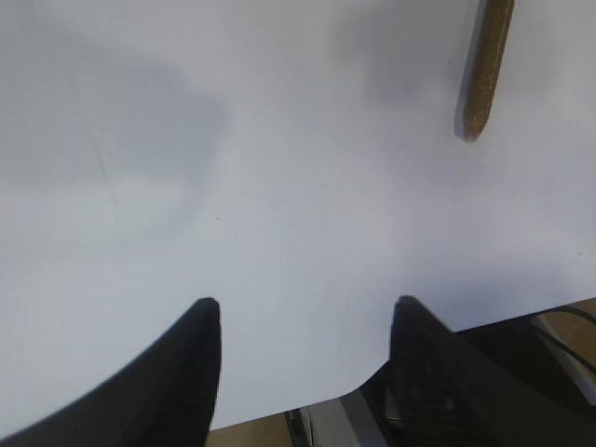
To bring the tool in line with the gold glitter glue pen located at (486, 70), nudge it right.
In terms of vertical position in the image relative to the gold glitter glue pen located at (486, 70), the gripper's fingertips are further down.
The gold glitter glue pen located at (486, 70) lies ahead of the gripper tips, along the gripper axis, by 176 millimetres.
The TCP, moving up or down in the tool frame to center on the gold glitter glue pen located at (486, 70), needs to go 52 millimetres up.
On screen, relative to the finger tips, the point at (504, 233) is higher.
